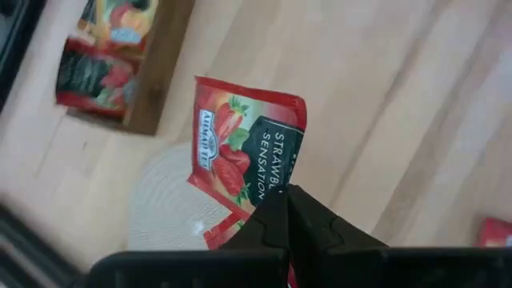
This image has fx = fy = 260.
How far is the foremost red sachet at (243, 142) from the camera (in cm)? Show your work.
Physical size ≈ 5.9 cm
Opposite edges: (230, 209), (254, 89)
Size in the image = √((254 - 230)² + (209 - 89)²) = 122 px
Distance = focal length · physical size / size in the image = 260 · 5.9 / 122 = 12.6 cm
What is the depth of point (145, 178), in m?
0.32
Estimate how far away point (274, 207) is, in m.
0.08
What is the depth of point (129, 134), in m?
0.34
